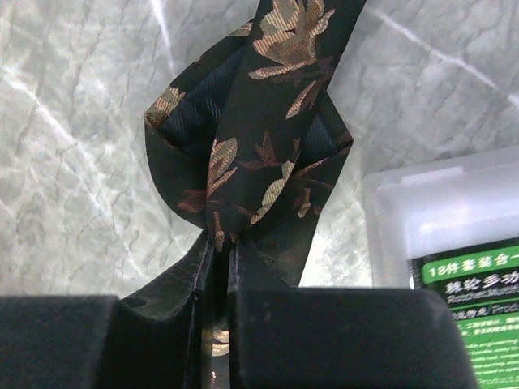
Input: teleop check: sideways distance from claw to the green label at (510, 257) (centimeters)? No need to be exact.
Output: About 9 centimetres to the right, I think.
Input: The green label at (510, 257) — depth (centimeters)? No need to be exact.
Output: Looks like 10 centimetres.
